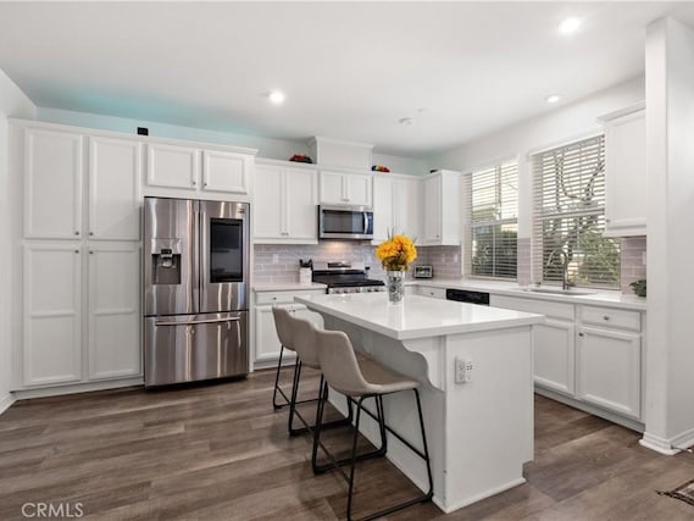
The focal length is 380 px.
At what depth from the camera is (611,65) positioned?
2.85 metres

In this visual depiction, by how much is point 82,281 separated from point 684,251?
181 inches

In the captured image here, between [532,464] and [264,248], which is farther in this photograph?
[264,248]

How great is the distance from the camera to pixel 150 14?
7.60 feet

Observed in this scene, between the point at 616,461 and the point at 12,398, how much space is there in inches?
176

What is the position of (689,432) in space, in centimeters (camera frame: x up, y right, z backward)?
(-110, 220, -237)

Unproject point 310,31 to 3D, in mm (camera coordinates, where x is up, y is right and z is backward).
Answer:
(1504, -239, -2473)

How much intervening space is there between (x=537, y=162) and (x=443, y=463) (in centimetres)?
341

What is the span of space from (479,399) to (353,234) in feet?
10.3

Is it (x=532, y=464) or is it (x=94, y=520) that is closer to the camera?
(x=94, y=520)

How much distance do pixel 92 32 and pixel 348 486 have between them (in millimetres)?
3197

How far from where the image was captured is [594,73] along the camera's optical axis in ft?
9.81

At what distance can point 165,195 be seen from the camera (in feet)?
11.9

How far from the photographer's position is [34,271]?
10.5 ft

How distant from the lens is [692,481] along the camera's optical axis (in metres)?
1.97

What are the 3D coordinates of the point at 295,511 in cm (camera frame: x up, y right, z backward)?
(-117, -24, -176)

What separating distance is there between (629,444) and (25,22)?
4.67 meters

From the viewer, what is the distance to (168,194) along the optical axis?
3643mm

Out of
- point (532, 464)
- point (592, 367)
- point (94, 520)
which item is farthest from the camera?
point (592, 367)

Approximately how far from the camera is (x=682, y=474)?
2043 millimetres

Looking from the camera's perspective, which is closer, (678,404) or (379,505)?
(379,505)

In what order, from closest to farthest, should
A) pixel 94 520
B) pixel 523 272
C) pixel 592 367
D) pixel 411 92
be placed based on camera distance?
pixel 94 520 → pixel 592 367 → pixel 411 92 → pixel 523 272

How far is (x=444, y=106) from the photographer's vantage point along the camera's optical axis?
3.71 metres
